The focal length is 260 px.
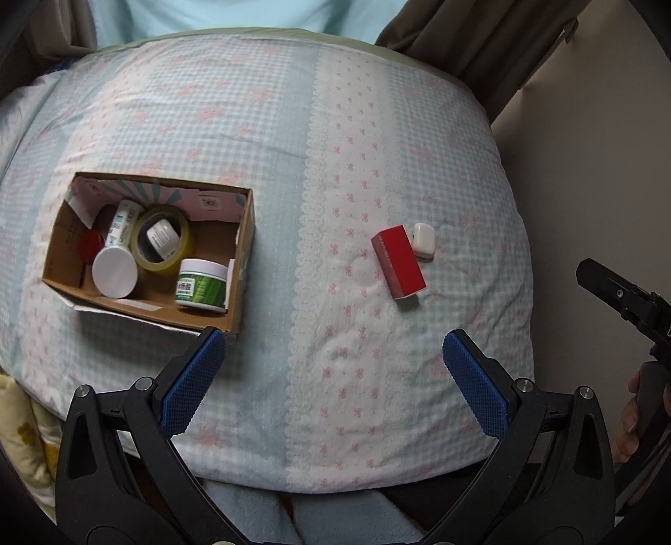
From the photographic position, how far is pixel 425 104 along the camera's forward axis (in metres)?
0.538

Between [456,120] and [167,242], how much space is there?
0.679m

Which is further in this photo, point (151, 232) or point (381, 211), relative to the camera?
point (381, 211)

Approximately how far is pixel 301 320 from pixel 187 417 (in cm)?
28.6

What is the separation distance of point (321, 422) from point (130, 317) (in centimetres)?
28.5

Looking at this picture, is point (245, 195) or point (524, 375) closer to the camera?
point (245, 195)

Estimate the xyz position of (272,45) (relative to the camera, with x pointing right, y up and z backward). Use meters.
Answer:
(-0.163, 0.551, -0.493)

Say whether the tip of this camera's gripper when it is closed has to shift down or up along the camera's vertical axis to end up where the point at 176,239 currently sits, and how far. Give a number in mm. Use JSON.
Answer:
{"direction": "up", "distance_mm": 58}

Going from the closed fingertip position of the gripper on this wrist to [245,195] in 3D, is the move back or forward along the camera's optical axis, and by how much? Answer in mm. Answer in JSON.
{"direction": "forward", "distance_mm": 161}

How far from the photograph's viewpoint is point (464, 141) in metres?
0.533

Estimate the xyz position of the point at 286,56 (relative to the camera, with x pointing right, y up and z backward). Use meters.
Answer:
(-0.122, 0.496, -0.489)

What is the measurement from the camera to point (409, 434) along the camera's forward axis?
0.326 metres

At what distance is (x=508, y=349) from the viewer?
1.340ft

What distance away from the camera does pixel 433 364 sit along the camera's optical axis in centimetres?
36.5

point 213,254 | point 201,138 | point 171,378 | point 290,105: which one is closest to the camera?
point 171,378

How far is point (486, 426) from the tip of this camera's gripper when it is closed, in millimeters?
88

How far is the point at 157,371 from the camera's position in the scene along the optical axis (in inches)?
10.96

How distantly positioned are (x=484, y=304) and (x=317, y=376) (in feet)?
1.064

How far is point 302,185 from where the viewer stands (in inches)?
16.21

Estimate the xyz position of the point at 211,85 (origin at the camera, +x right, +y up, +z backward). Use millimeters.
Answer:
(-269, 371, -422)

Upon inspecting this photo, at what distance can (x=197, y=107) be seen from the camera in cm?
40.2

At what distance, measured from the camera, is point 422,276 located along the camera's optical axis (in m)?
0.376

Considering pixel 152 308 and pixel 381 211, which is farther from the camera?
pixel 381 211

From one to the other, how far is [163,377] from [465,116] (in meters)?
0.777

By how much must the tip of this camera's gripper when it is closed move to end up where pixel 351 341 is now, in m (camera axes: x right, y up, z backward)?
(0.024, -0.088, -0.229)

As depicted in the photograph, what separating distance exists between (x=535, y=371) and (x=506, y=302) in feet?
1.047

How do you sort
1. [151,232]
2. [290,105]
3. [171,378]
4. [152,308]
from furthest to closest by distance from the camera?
[290,105] → [151,232] → [152,308] → [171,378]
